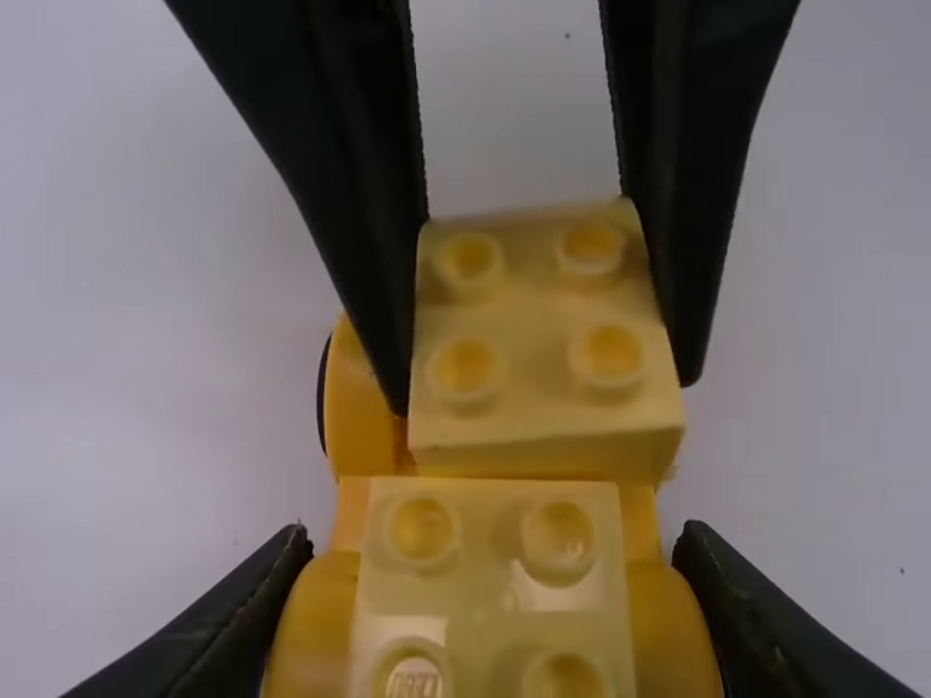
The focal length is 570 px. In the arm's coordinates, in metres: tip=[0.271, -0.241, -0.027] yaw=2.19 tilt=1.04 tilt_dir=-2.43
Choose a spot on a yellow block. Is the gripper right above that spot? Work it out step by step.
Yellow block: at (540, 310)
Where the gripper would land: (480, 560)
Error right in the image ≈ 0.013 m
Error up in the image ≈ 0.022 m
Image right, in the arm's axes = (cos(yaw), sin(yaw)) = (cos(2.19), sin(2.19)) = (-0.580, 0.814)
Image up, in the arm's axes = (-sin(yaw), cos(yaw)) = (-0.814, -0.580)
Move = error right × image right + error up × image up = 0.013 × (-0.580, 0.814) + 0.022 × (-0.814, -0.580) = (-0.025, -0.002) m
Goal = tip + move = (0.271, -0.241) + (-0.025, -0.002) = (0.246, -0.243) m
Length of the move = √((-0.025)² + (-0.002)²) = 0.025 m
Lined up (within 0.02 m)? 0.025 ≥ 0.02, so no
